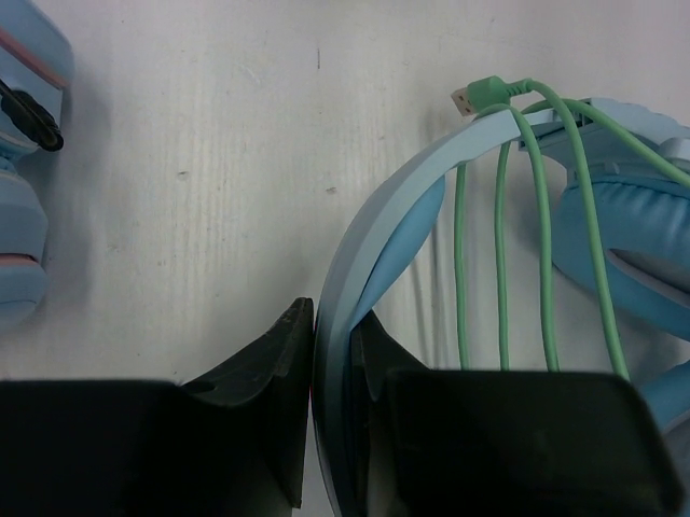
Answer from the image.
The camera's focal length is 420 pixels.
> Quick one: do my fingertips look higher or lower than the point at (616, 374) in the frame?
higher
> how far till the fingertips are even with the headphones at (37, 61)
about 3.4 centimetres
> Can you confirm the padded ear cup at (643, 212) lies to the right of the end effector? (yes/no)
yes
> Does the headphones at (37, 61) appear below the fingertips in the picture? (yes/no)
no
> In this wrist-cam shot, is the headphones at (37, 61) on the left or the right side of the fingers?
left
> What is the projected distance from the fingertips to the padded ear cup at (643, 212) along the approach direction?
about 2.6 centimetres
